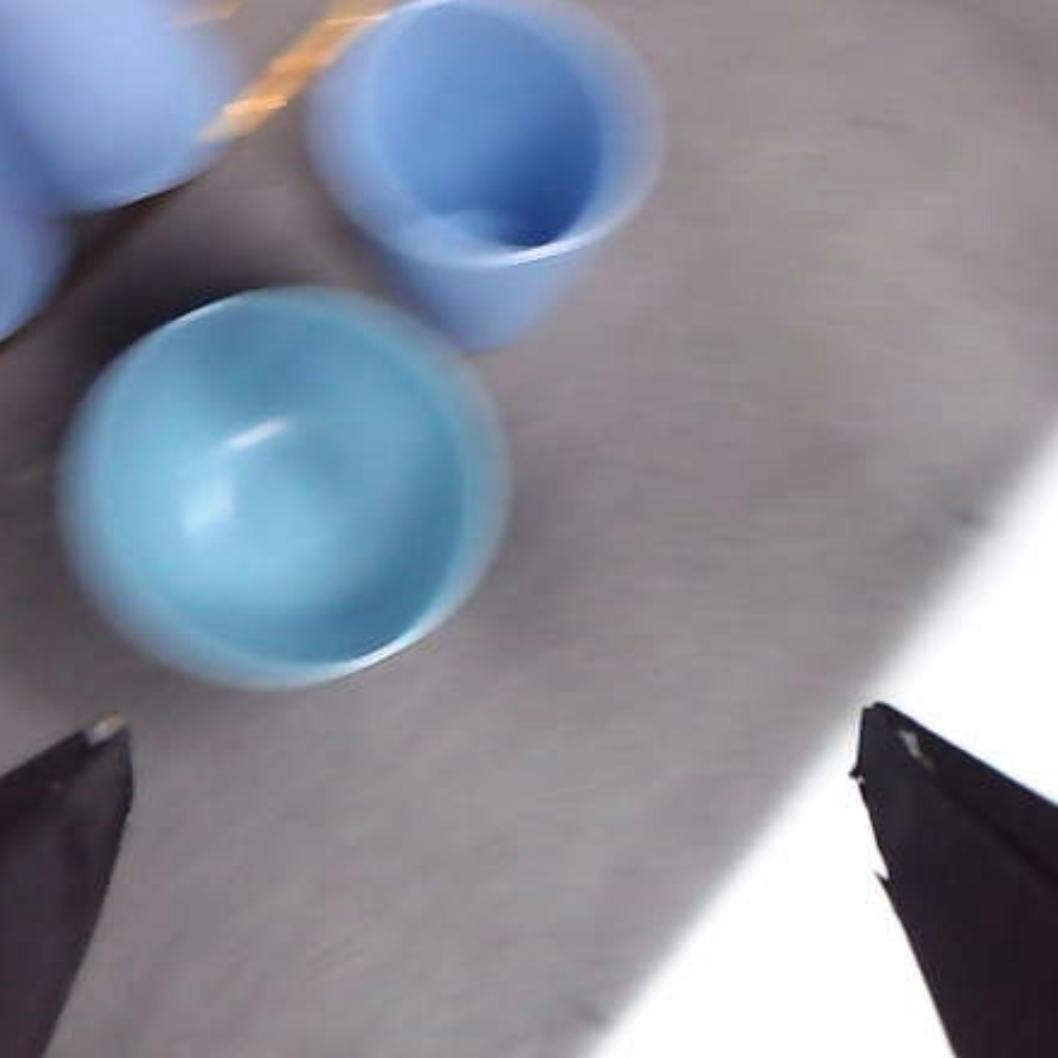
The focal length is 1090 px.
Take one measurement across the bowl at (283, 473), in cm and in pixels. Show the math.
Physical size ≈ 12.0 cm
Edges: (195, 313), (370, 664)
Apparent size = sqrt((370 - 195)^2 + (664 - 313)^2) = 392 px
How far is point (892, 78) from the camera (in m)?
0.449
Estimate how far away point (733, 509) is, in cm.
39.7
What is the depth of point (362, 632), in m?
0.340
